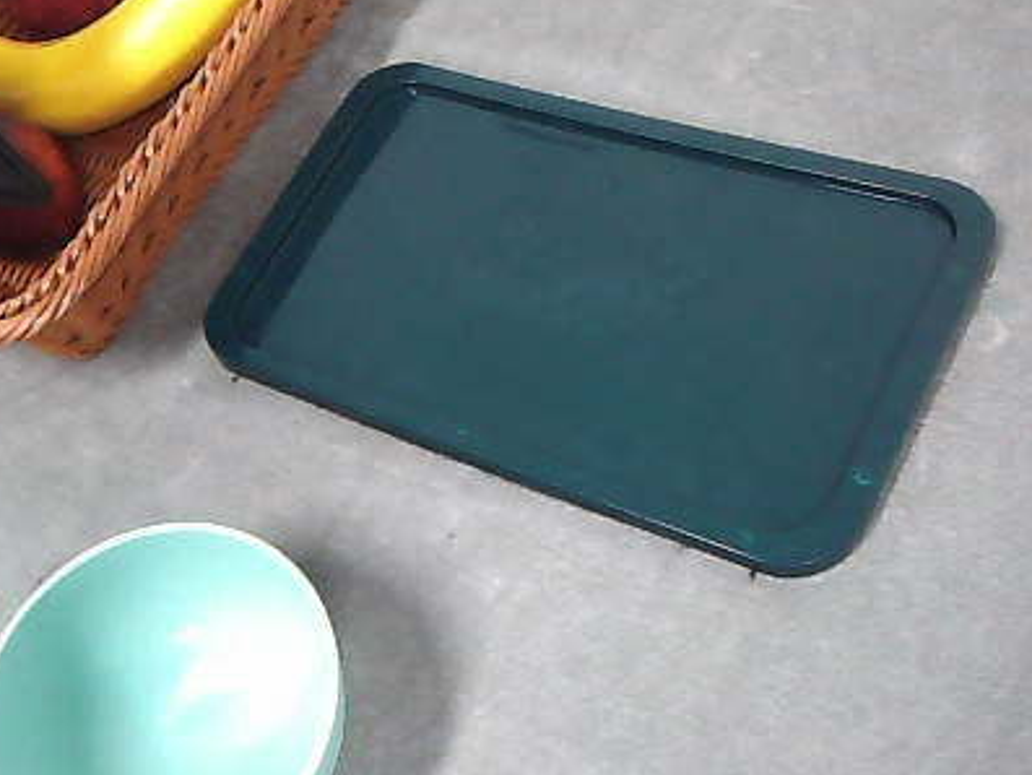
As for the plum and the bowl, the farther away is the plum.
The true length of the dark green tray, not its pixel size, is 10.6 in.
The camera is separated from the dark green tray by 17.2 in.
